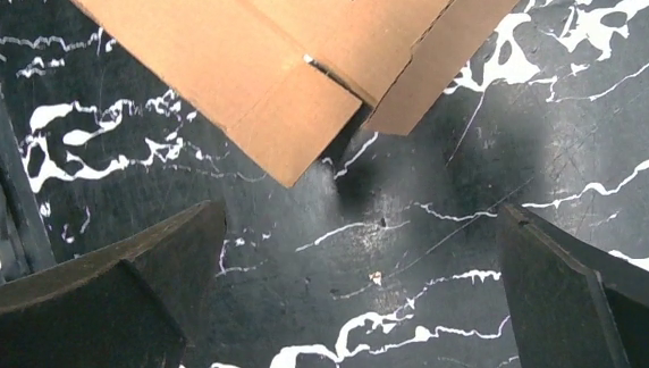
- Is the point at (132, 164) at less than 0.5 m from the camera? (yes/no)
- yes
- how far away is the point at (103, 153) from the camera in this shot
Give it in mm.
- 251 mm
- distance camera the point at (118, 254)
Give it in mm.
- 106 mm
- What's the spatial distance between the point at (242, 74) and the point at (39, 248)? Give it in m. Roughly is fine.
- 0.15 m
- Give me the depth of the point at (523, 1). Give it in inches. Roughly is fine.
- 7 in
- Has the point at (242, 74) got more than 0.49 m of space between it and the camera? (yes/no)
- no
